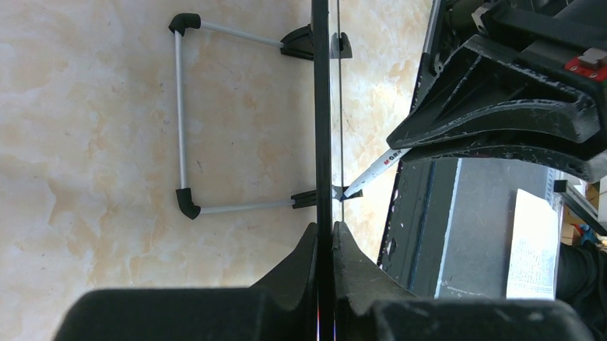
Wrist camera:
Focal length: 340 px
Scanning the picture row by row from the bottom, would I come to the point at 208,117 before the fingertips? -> No.
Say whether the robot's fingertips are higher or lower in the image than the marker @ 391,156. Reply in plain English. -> The robot's fingertips are lower in the image.
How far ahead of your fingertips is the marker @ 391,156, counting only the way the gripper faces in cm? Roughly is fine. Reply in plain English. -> The along-axis distance from the fingertips to the marker @ 391,156 works out to 9 cm.
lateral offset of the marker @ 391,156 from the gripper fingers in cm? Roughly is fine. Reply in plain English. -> Taken left-right from the claw, the marker @ 391,156 is located 5 cm to the right.
